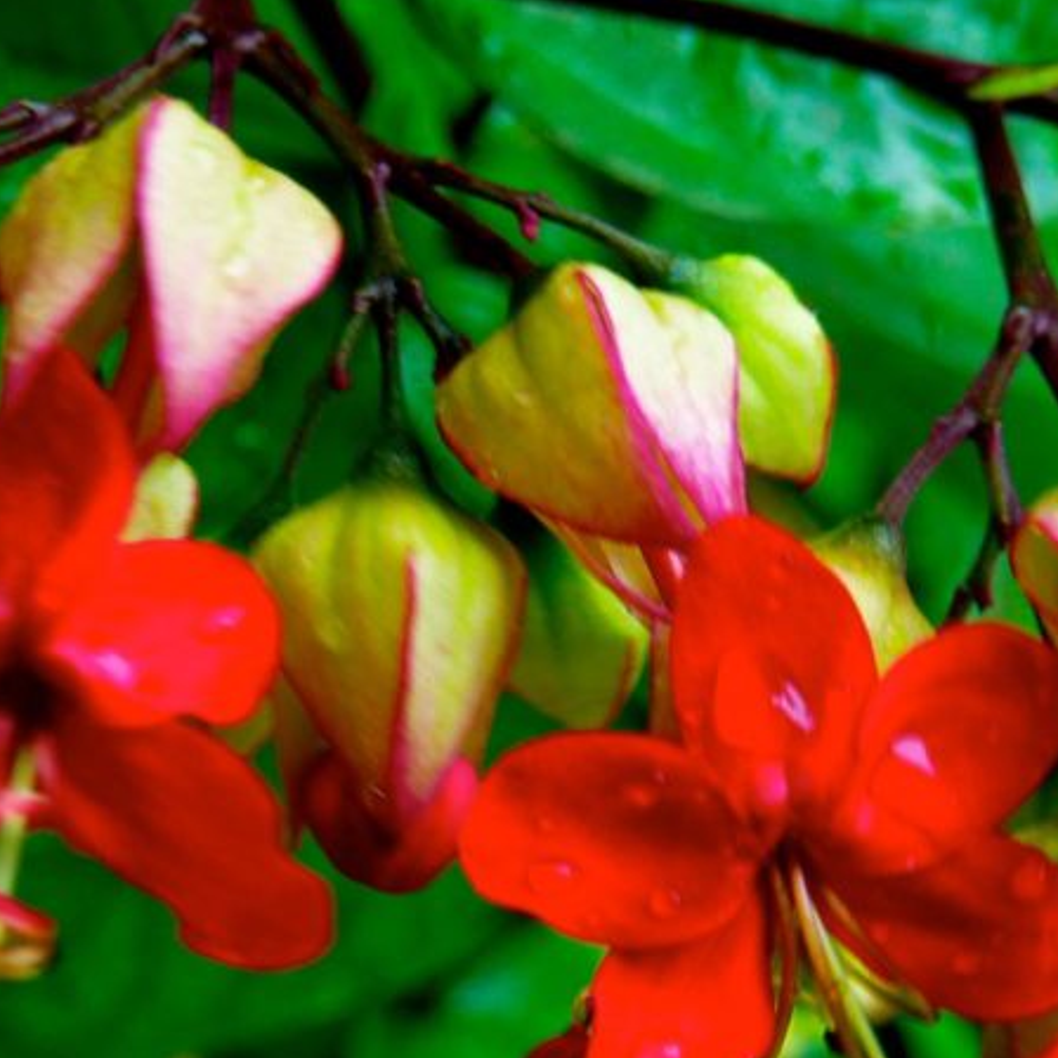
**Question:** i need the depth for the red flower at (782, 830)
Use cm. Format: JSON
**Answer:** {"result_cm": 11.8}

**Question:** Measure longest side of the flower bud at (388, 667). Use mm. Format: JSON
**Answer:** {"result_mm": 17}

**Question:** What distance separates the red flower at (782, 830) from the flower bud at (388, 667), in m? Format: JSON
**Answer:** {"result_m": 0.016}

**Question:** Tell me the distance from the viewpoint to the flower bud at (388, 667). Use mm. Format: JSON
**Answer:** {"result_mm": 122}

